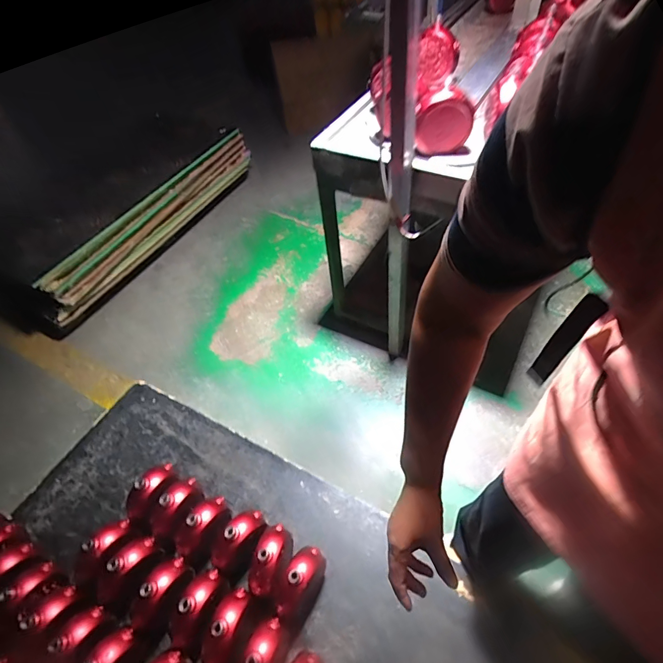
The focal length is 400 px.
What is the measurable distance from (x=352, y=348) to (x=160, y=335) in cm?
74.4

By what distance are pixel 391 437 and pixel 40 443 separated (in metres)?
1.129

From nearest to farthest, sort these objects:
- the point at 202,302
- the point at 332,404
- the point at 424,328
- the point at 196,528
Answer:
the point at 424,328
the point at 196,528
the point at 332,404
the point at 202,302

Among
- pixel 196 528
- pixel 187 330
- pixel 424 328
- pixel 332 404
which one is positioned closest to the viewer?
pixel 424 328

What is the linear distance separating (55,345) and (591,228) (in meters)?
1.828

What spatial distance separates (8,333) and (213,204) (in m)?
1.045

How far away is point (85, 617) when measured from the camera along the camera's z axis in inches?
31.56

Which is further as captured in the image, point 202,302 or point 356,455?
point 202,302

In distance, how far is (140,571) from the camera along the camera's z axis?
89.8cm

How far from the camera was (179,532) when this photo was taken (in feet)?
2.983

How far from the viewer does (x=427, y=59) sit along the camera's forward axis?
3.645 feet

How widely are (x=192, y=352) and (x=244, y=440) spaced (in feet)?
1.681

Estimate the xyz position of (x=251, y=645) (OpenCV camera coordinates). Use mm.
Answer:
(-152, 598, 761)

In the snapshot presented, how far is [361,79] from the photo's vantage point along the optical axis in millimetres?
2457

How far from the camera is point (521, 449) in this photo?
60.5 centimetres

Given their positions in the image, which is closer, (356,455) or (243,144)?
(356,455)

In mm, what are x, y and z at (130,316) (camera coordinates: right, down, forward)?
(-814, -62, 1617)

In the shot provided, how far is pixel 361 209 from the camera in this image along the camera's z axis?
197.8cm

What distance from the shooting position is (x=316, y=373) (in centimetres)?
140.9

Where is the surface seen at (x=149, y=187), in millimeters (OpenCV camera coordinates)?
(-779, -617, 1714)

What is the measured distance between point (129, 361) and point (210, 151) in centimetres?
112.3

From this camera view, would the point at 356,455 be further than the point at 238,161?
No

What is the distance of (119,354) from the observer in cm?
149.5
